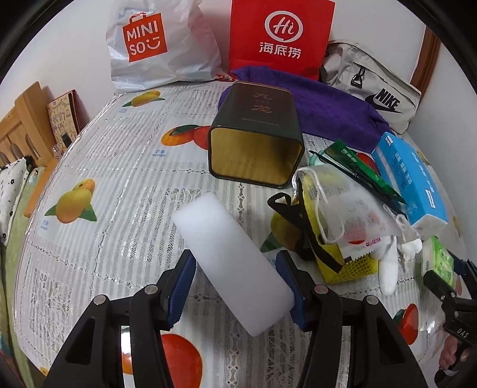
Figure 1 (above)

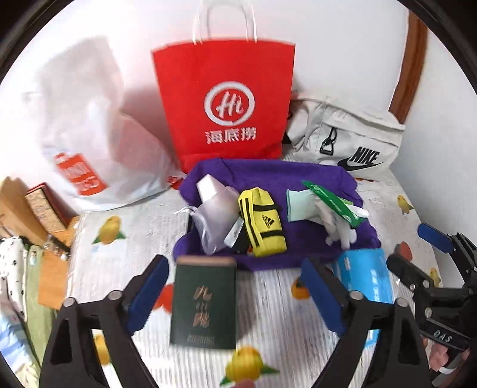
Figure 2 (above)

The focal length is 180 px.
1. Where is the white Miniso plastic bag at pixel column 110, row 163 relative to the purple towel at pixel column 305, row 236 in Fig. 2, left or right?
left
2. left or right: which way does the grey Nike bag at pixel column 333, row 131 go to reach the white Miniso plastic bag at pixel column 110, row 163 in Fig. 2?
left
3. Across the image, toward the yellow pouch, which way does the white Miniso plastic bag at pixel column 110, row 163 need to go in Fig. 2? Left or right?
right
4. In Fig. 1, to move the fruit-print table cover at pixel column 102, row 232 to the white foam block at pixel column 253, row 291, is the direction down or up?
down
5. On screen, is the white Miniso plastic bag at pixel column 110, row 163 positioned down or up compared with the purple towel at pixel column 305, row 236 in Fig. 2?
up
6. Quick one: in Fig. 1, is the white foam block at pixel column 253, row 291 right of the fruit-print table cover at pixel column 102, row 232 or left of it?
right
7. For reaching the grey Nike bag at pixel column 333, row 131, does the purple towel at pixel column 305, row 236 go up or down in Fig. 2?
up
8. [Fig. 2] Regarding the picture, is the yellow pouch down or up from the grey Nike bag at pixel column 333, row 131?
down
